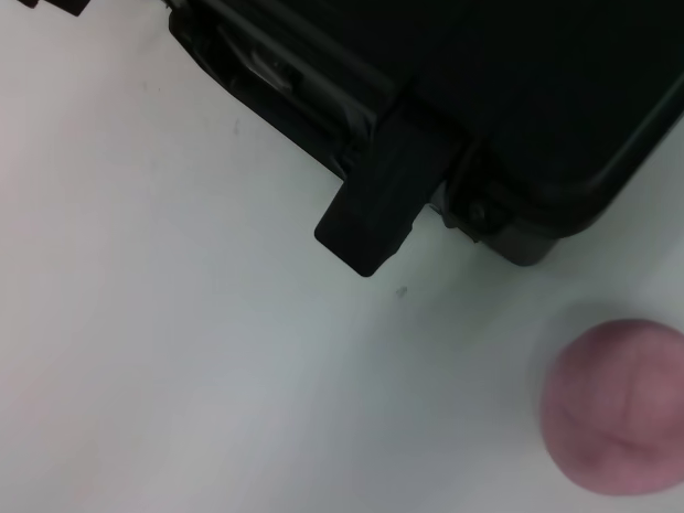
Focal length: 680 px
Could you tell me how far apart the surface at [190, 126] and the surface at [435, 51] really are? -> I get 18 centimetres.
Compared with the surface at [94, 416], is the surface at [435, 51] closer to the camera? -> yes
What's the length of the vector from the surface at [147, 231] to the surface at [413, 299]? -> roughly 14 centimetres
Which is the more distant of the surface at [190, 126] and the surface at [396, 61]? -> The surface at [190, 126] is further away.
